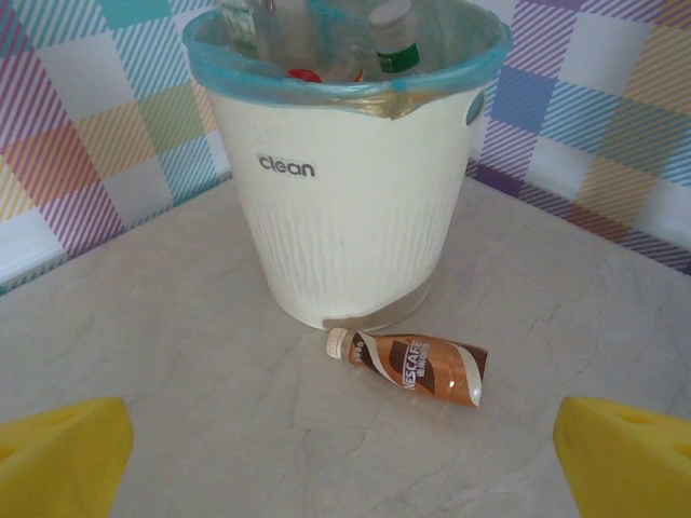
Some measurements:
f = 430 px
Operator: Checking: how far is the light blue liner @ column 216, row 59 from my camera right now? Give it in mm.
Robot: 299 millimeters
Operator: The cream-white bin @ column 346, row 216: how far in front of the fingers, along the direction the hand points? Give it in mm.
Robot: 267 millimeters
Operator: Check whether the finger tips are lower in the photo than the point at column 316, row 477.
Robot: no
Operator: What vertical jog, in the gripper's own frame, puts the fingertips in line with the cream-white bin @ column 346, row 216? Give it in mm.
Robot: 50 millimeters down
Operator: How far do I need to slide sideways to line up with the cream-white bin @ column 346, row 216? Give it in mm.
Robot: 5 millimeters right
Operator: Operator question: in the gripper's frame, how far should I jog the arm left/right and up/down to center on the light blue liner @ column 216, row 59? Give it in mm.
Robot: 87 millimeters left and 69 millimeters up
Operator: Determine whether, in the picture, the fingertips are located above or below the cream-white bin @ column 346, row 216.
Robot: below
